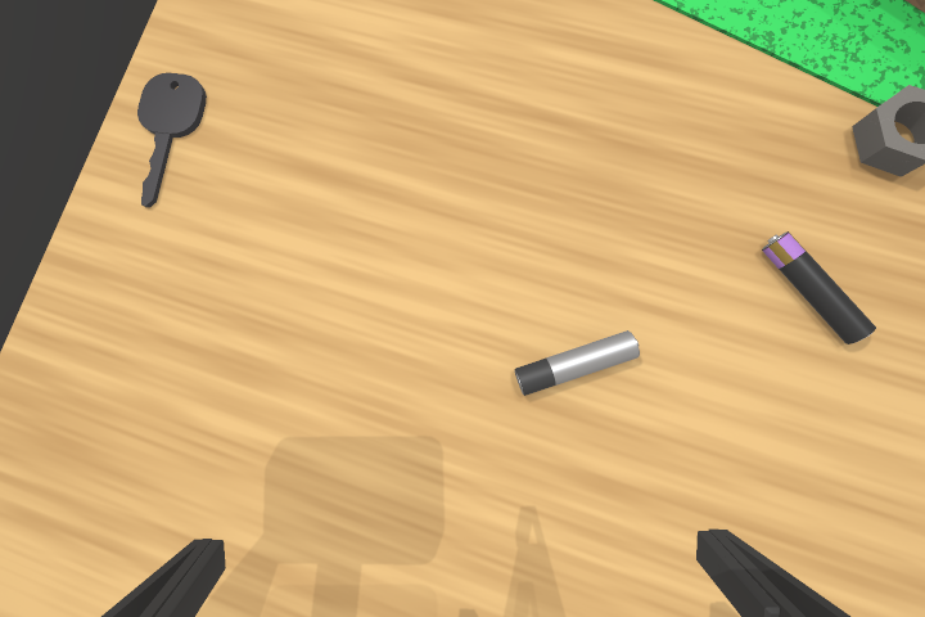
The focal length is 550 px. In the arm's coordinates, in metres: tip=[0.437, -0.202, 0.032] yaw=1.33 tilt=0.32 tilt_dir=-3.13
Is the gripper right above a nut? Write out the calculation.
Nut: at (919, 118)
Spot straight below the gripper: (474, 468)
Offset right in the image ≈ 0.166 m
Offset up in the image ≈ 0.124 m
Image right, in the arm's axes = (cos(yaw), sin(yaw)) = (cos(1.33), sin(1.33)) = (0.238, 0.971)
Image up, in the arm's axes = (-sin(yaw), cos(yaw)) = (-0.971, 0.238)
Move = offset right × image right + offset up × image up = 0.166 × (0.238, 0.971) + 0.124 × (-0.971, 0.238) = (-0.081, 0.191) m
Target = tip + move = (0.437, -0.202) + (-0.081, 0.191) = (0.356, -0.011) m
Length of the move = √((-0.081)² + 0.191²) = 0.207 m
Lined up (within 0.02 m)? 0.207 ≥ 0.02, so no
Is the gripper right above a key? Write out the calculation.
Key: at (167, 121)
Spot straight below the gripper: (474, 468)
Offset right in the image ≈ -0.127 m
Offset up in the image ≈ 0.144 m
Image right, in the arm's axes = (cos(yaw), sin(yaw)) = (cos(1.33), sin(1.33)) = (0.238, 0.971)
Image up, in the arm's axes = (-sin(yaw), cos(yaw)) = (-0.971, 0.238)
Move = offset right × image right + offset up × image up = -0.127 × (0.238, 0.971) + 0.144 × (-0.971, 0.238) = (-0.170, -0.089) m
Target = tip + move = (0.437, -0.202) + (-0.170, -0.089) = (0.267, -0.291) m
Length of the move = √((-0.170)² + (-0.089)²) = 0.192 m
Lined up (within 0.02 m)? 0.192 ≥ 0.02, so no
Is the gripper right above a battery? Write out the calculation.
Battery: at (577, 363)
Spot straight below the gripper: (474, 468)
Offset right in the image ≈ 0.037 m
Offset up in the image ≈ 0.037 m
Image right, in the arm's axes = (cos(yaw), sin(yaw)) = (cos(1.33), sin(1.33)) = (0.238, 0.971)
Image up, in the arm's axes = (-sin(yaw), cos(yaw)) = (-0.971, 0.238)
Move = offset right × image right + offset up × image up = 0.037 × (0.238, 0.971) + 0.037 × (-0.971, 0.238) = (-0.027, 0.045) m
Target = tip + move = (0.437, -0.202) + (-0.027, 0.045) = (0.410, -0.157) m
Length of the move = √((-0.027)² + 0.045²) = 0.052 m
Lined up (within 0.02 m)? 0.052 ≥ 0.02, so no
